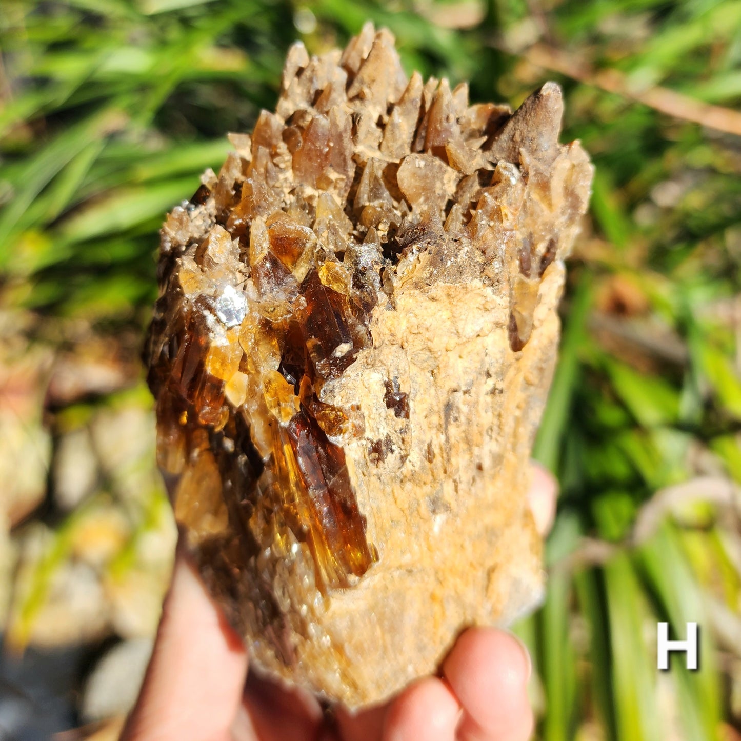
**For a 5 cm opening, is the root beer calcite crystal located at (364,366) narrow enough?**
No

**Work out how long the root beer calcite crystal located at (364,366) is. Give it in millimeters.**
About 120 mm

